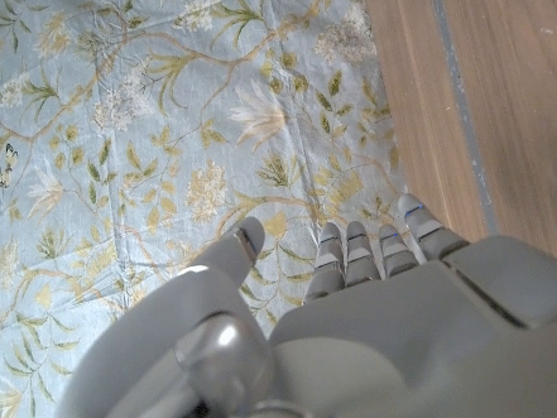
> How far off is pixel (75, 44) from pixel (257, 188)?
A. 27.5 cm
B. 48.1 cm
B
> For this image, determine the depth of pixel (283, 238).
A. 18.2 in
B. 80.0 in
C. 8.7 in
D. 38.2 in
A
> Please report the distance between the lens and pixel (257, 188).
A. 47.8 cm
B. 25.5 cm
A
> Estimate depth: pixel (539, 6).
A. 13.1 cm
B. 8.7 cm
A
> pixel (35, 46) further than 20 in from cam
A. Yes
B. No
A
